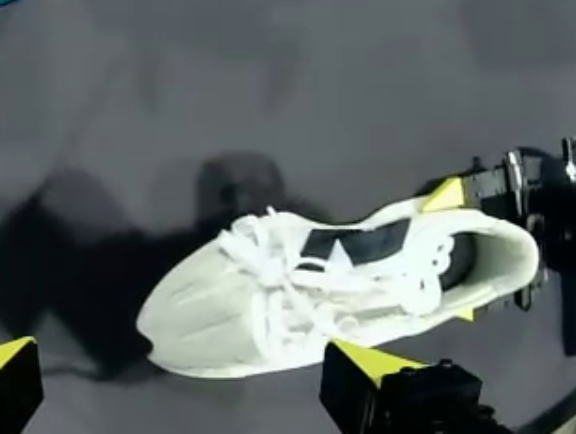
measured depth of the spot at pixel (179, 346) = 0.249 meters.
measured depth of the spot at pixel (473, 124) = 0.361 meters.
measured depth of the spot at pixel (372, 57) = 0.332 meters.
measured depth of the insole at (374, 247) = 0.257 meters.
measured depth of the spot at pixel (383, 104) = 0.336 meters.
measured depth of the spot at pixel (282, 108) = 0.316 meters.
